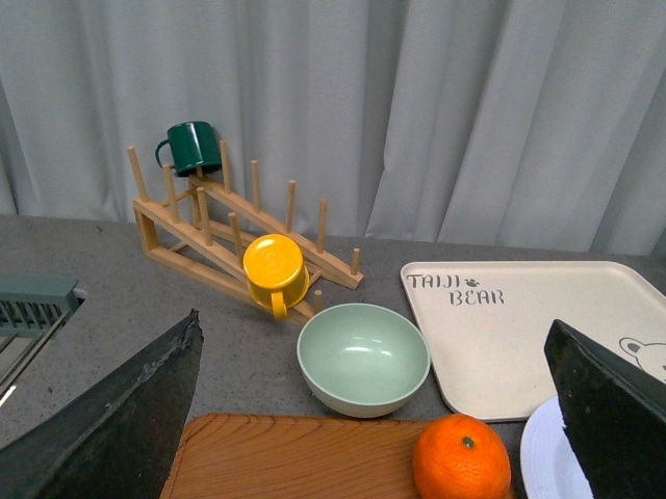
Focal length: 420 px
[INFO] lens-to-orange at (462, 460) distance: 12 inches
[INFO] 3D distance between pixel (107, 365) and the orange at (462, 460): 15 inches
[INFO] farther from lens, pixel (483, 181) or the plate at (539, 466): pixel (483, 181)
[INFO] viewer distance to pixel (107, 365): 18 inches
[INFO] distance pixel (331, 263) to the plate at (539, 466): 14 inches
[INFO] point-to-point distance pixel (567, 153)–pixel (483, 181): 5 inches
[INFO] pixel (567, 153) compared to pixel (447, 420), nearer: pixel (447, 420)
